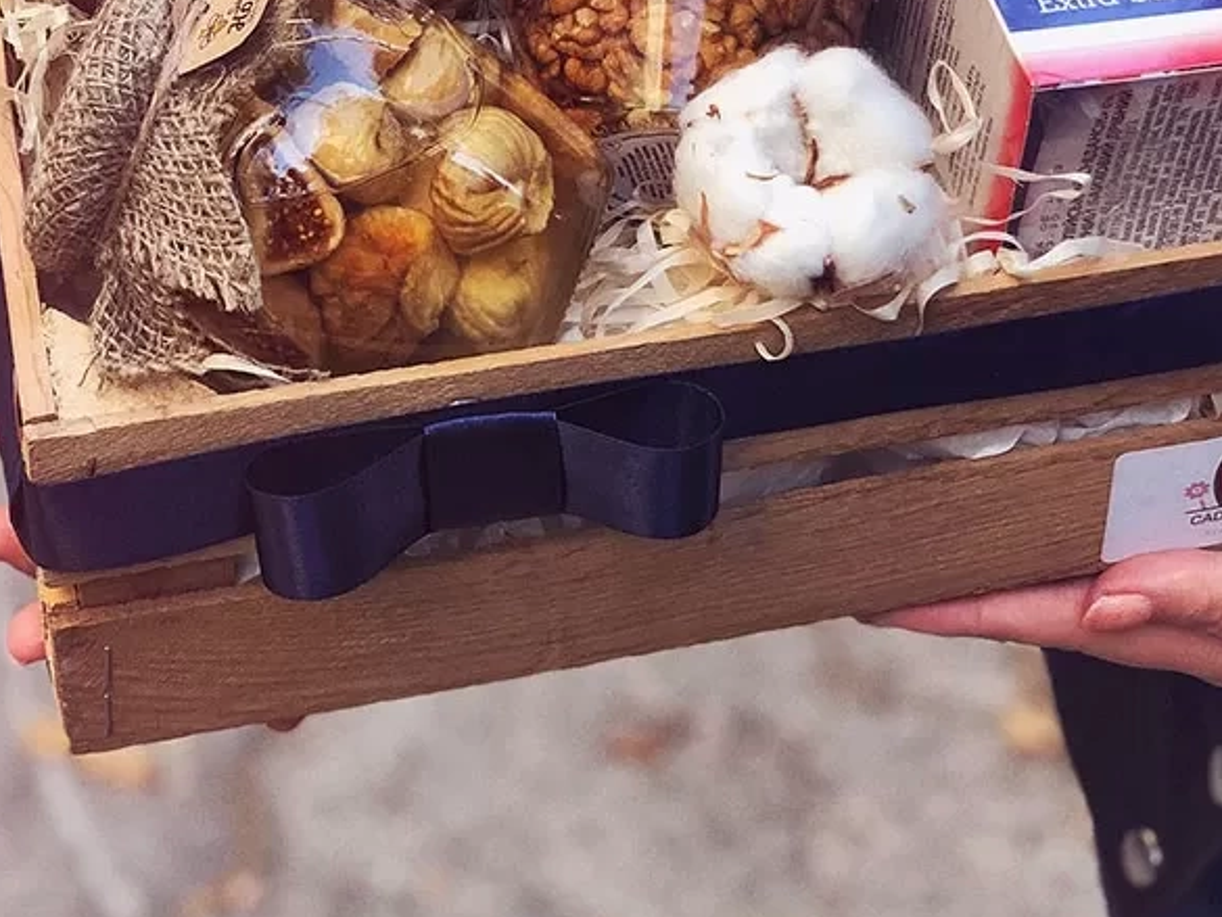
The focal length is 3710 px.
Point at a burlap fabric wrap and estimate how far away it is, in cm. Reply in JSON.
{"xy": [168, 143], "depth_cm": 69.7}
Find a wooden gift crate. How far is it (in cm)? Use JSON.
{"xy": [757, 554], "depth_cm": 78.2}
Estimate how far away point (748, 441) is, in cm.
75.1
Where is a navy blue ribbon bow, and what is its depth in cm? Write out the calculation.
Position in the image: (481, 481)
Edges: (255, 521), (723, 441)
Apparent size = √((723 − 255)² + (521 − 441)²) = 475 px
Actual size ≈ 9.2 cm
Distance = focal length × actual size / apparent size = 3710 × 9.2 / 475 = 71.9 cm
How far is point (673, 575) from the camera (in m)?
0.782
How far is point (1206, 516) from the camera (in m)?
0.811
